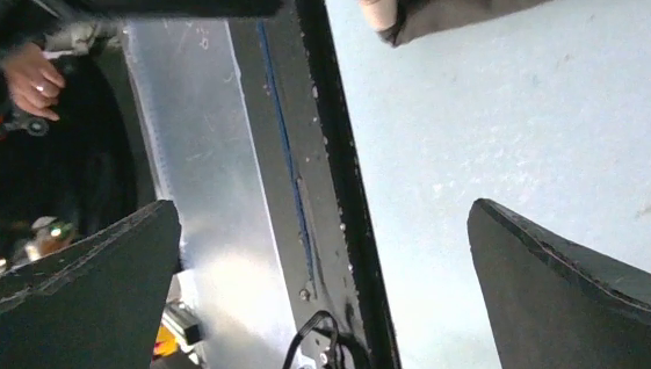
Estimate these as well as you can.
**Question:** For my depth test, please say which of the point at column 96, row 357 and the point at column 144, row 76 is the farther object.
**Answer:** The point at column 144, row 76 is farther.

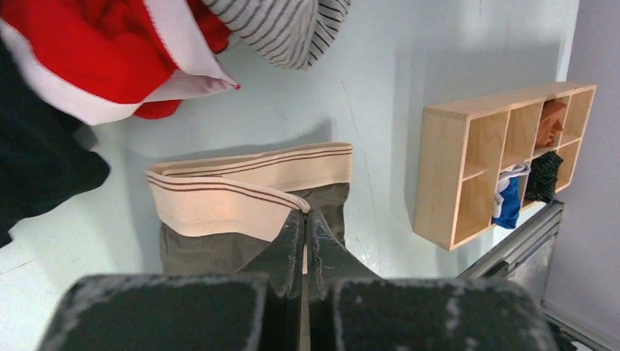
**Question:** For my depth test, please say which of the point at column 341, row 317 and the point at column 483, row 21 is the farther object.
**Answer:** The point at column 483, row 21 is farther.

